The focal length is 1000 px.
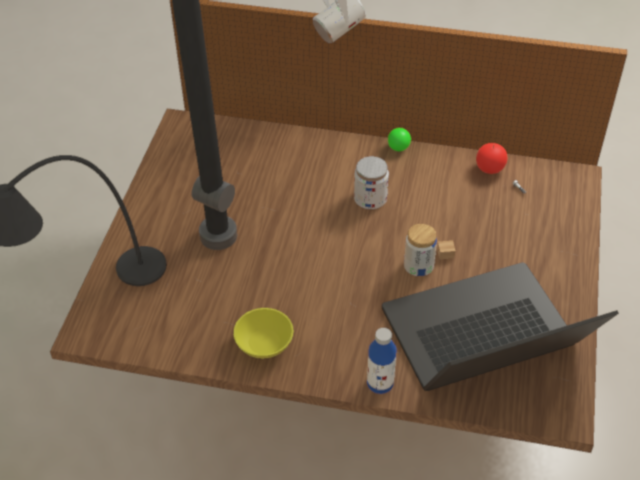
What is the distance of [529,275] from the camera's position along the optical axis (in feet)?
7.198

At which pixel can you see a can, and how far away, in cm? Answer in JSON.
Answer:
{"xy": [335, 21], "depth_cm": 236.4}

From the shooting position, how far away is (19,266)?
3048 mm

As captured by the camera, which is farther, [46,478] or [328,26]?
[46,478]

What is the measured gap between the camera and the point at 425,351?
6.751ft

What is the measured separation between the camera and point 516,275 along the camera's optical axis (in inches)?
86.38

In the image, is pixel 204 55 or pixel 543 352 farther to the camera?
pixel 543 352

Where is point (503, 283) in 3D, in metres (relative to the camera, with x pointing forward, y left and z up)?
(2.179, -0.400, -0.095)

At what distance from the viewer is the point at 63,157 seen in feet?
6.188

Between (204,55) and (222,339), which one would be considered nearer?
(204,55)

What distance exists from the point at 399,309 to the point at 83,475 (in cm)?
100.0

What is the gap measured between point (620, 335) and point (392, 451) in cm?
76.6

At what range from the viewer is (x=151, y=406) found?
8.879 ft

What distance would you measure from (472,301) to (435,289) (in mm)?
84

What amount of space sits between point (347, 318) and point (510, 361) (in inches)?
14.00

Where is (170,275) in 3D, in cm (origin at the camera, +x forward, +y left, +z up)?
(221.7, 33.1, -7.9)

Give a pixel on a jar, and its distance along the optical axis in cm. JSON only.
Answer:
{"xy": [371, 183], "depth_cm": 228.4}

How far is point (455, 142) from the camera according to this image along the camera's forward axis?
8.777 feet

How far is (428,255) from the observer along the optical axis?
215.7 cm
